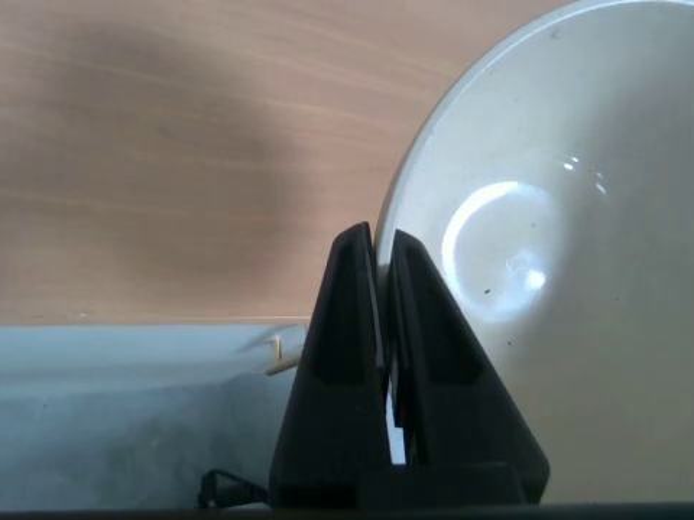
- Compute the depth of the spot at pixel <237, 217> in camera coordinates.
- 272 mm
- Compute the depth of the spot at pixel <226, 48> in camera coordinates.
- 303 mm
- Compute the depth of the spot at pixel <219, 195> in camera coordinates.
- 271 mm
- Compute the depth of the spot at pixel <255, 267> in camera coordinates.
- 268 mm
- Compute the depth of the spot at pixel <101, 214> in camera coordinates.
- 240 mm
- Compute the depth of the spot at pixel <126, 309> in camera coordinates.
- 232 mm
